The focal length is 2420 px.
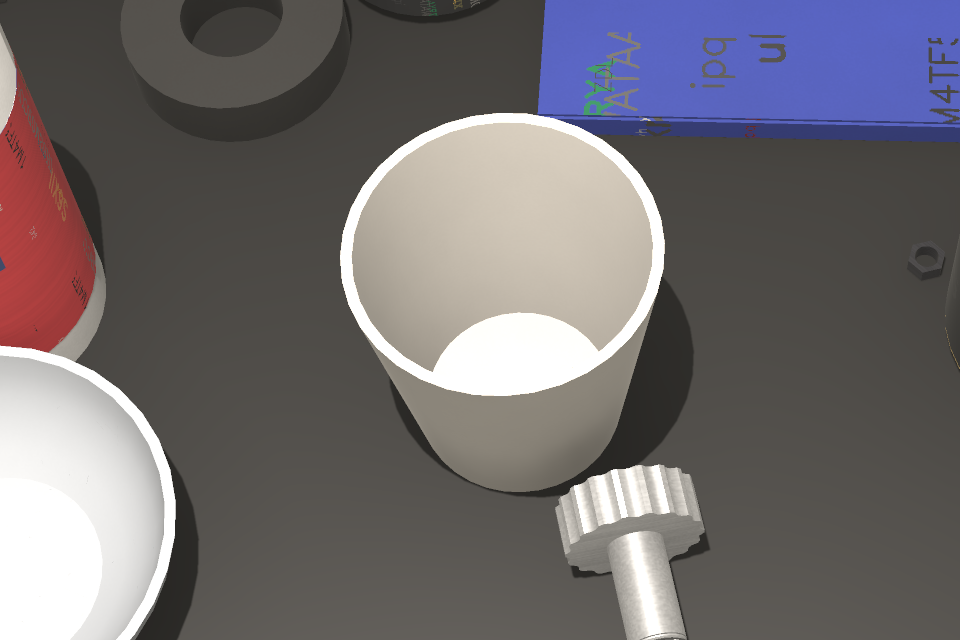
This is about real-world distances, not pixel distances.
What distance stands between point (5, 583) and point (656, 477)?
0.186 m

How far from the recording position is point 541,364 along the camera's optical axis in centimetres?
69.8

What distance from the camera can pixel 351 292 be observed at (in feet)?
2.026

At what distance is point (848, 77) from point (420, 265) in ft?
0.502

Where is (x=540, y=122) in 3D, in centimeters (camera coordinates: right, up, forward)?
(1.6, 5.2, 63.8)

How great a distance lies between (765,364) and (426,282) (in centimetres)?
10.2

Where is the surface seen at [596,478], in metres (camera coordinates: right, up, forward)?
(0.031, -0.042, 0.644)

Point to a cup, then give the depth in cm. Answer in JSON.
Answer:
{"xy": [506, 291], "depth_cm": 69.8}

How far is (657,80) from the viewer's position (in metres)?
0.734

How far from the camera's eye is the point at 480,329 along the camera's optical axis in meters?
0.704

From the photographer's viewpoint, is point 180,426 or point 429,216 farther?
point 180,426

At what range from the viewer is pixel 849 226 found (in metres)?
0.717

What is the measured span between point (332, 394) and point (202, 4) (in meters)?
0.141

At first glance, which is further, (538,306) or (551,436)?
(538,306)

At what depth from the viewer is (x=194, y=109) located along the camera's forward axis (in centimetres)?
73.2

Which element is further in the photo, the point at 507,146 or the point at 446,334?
the point at 446,334

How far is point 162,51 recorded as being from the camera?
74.0 cm

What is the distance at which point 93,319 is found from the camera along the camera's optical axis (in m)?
0.713
